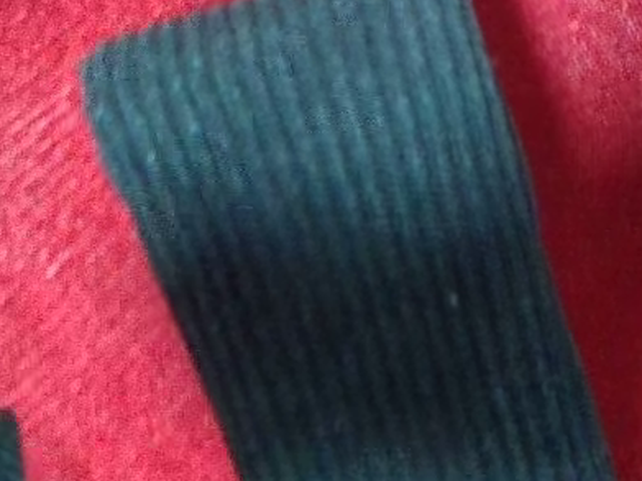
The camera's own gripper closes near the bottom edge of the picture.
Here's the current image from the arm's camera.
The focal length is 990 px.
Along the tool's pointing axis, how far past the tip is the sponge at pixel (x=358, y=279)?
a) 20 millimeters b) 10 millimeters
a

